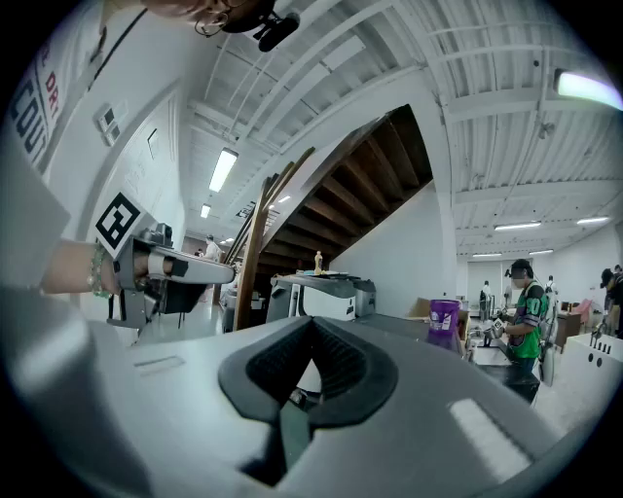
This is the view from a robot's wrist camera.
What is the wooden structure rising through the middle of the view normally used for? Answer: Walking between floors
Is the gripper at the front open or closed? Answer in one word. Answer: Open
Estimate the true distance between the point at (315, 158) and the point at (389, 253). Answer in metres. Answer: 1.57
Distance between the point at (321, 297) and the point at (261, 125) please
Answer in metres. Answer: 1.65
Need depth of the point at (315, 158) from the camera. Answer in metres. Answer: 1.48
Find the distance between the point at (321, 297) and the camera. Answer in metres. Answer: 0.99
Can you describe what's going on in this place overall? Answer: This is a bright indoor workspace with white walls, a white ceiling and long overhead lights, seen through a fisheye lens. A dark wooden staircase rises in the middle, and a person in a green and black top stands working at a surface on the right. On the left, a hand is holding a gripper device with a black and white square marker on it.
